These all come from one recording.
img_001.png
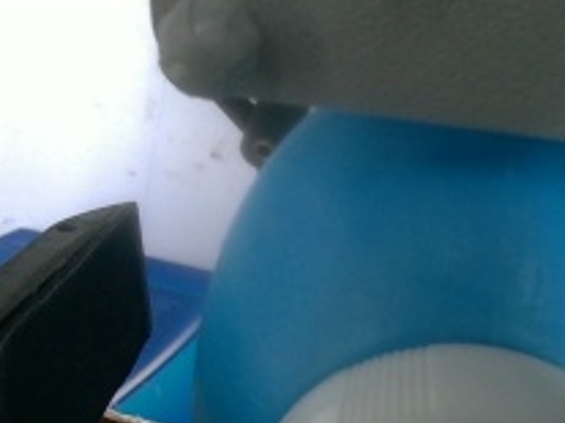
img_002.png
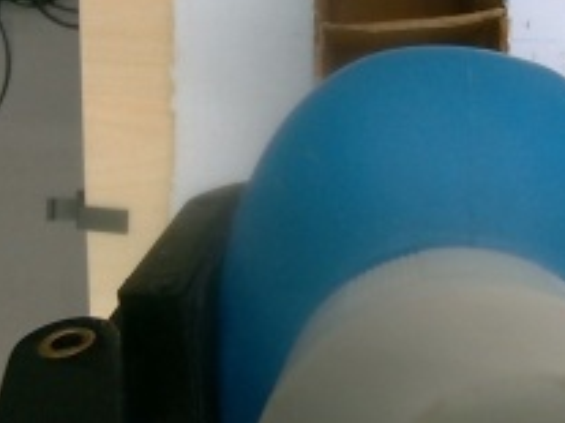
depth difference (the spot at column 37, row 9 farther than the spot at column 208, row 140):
69.8 centimetres
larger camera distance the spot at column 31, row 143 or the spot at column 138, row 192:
The spot at column 31, row 143
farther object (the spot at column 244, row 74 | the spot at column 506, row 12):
The spot at column 244, row 74
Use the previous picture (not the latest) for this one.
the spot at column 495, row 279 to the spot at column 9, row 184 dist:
41.0 centimetres
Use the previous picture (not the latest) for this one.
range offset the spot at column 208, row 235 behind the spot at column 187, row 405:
13.8 centimetres
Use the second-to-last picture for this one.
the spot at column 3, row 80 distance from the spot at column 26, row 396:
36.7 centimetres
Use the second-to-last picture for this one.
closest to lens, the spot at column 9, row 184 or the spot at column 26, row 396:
The spot at column 26, row 396
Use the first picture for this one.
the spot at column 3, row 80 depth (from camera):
40.1 centimetres
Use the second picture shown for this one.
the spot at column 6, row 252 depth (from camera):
128.9 centimetres
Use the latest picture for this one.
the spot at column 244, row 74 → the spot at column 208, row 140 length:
6.1 centimetres
